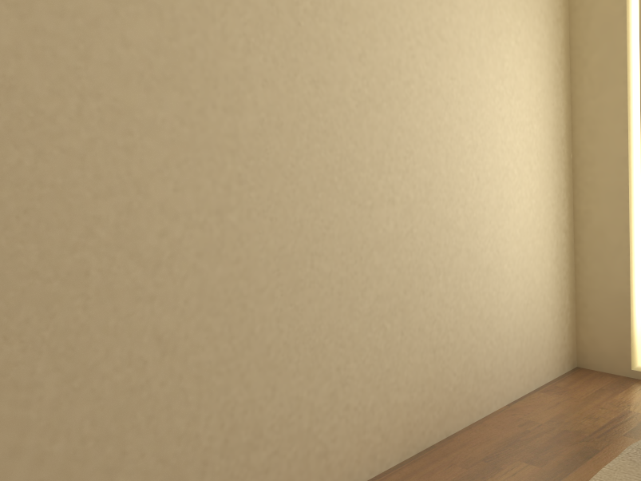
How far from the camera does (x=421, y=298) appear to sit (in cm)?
336

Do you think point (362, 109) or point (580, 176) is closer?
point (362, 109)

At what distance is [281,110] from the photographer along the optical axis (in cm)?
273

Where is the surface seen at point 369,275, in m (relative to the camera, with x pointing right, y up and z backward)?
(0.21, -0.15, -3.11)

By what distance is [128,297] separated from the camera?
235 centimetres

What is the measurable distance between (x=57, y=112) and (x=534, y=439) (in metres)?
2.64

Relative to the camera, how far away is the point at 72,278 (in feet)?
7.27

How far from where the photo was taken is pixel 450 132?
11.3ft

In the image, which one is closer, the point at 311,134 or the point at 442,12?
the point at 311,134

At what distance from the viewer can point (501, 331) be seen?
3848mm

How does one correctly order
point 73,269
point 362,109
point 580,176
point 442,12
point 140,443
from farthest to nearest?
1. point 580,176
2. point 442,12
3. point 362,109
4. point 140,443
5. point 73,269

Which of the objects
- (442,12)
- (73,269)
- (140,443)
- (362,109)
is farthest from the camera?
(442,12)

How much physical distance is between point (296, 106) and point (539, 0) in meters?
1.93

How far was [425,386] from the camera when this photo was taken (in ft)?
11.2

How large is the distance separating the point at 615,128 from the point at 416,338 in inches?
71.2

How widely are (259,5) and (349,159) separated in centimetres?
73

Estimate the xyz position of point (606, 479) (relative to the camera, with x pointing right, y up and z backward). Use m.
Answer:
(1.22, -1.02, -3.02)

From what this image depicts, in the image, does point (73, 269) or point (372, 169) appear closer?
point (73, 269)

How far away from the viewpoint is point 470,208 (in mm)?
3591

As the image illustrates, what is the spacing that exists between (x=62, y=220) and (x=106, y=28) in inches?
24.4

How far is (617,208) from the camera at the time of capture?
410 centimetres

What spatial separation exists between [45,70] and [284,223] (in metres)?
1.04

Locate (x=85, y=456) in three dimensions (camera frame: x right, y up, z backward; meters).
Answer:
(-0.74, -0.68, -2.28)
